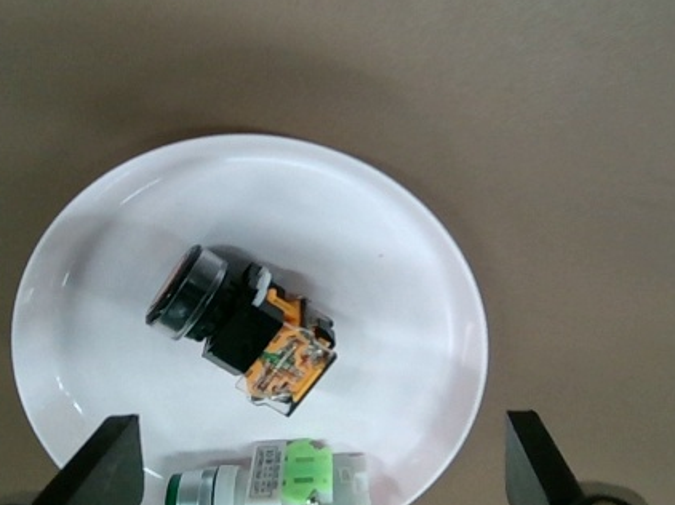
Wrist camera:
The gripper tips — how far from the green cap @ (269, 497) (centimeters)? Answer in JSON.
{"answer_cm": 10.0}

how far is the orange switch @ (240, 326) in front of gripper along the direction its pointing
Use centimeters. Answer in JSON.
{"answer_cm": 6.0}

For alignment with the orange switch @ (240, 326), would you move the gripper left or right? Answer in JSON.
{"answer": "left"}

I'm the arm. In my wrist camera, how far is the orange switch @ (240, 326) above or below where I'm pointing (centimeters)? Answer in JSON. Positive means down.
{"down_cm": -0.7}

